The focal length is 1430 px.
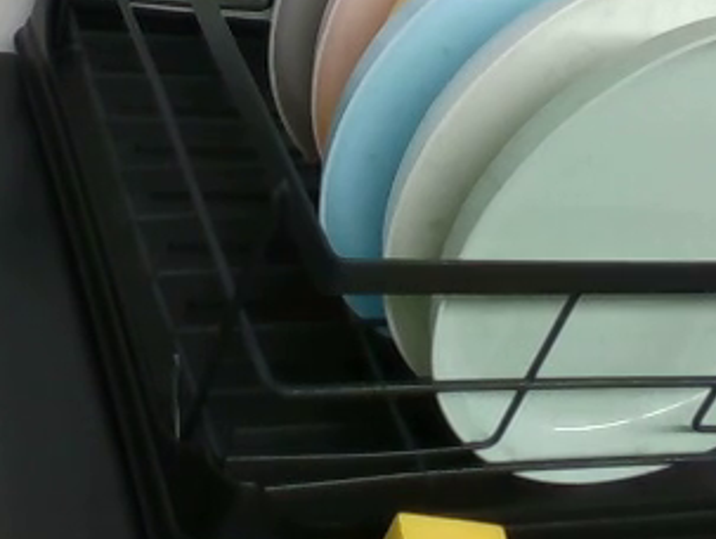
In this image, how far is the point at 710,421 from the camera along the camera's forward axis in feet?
1.71

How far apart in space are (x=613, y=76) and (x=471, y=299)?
0.08 metres

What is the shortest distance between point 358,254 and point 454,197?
0.04 metres

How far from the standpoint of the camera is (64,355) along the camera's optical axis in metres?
0.49

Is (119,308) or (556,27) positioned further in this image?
(119,308)

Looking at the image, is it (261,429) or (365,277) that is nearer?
(365,277)

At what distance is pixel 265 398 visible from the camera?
500 millimetres

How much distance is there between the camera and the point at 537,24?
1.385 ft

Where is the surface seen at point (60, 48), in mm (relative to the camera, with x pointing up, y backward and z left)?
(94, -604, 126)

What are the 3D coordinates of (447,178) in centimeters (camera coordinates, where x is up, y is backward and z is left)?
(2.8, -44.2, -2.8)

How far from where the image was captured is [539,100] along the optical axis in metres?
0.44

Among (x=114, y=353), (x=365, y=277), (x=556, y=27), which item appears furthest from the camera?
(x=114, y=353)

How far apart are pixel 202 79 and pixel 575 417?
24.4cm

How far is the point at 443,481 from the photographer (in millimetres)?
477

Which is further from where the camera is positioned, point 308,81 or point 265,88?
point 265,88

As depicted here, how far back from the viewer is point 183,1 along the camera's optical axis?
663 mm

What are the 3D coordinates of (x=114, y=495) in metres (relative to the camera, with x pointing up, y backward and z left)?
(-0.071, -0.453, 0.076)

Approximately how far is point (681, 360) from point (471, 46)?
5.47 inches

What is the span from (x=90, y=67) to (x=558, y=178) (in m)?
0.22

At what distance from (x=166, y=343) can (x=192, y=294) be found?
0.154 feet

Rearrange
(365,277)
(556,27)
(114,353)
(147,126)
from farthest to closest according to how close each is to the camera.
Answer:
(147,126)
(114,353)
(556,27)
(365,277)

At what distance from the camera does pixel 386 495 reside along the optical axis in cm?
46.8

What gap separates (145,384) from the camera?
47.3cm
